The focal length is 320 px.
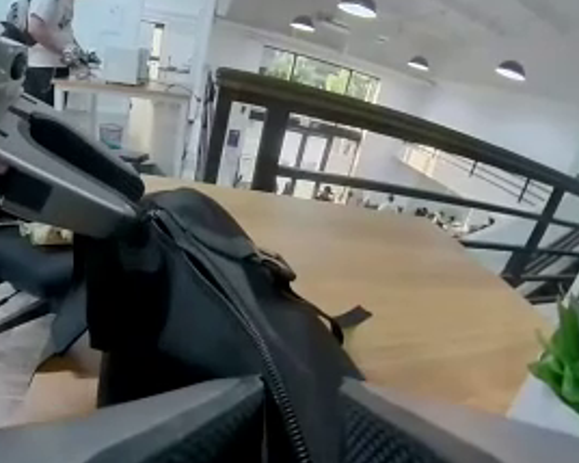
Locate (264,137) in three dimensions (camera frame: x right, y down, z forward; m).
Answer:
(-0.068, -0.256, 0.863)

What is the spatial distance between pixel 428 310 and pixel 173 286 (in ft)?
1.408

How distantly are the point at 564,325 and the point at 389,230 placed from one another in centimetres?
51.9

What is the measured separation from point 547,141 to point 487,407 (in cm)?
646.7

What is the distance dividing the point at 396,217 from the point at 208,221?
71.5cm

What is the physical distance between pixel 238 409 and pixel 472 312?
0.539 m

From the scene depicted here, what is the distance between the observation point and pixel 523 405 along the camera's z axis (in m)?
0.266

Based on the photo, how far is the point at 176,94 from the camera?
2154 millimetres

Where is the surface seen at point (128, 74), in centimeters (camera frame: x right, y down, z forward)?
(-117.8, -113.2, 209.9)

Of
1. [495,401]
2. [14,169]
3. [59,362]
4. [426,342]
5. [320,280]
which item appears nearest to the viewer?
[14,169]

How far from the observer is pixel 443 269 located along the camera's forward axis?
2.087 ft

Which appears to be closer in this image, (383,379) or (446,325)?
(383,379)

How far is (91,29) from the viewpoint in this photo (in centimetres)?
401.3

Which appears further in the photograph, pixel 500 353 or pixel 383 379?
pixel 500 353

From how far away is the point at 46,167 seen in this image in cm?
15.4

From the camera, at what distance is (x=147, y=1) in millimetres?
4157

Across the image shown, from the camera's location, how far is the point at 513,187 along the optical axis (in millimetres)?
5016

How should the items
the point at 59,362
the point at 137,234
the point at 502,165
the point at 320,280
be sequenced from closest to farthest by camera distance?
the point at 137,234 → the point at 59,362 → the point at 320,280 → the point at 502,165

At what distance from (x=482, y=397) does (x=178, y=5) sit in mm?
5779

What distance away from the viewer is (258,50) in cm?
572.4

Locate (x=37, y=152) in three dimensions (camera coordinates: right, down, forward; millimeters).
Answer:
(-142, -43, 156)

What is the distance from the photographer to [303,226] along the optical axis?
2.185ft

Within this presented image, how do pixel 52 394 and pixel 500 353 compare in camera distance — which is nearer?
pixel 52 394
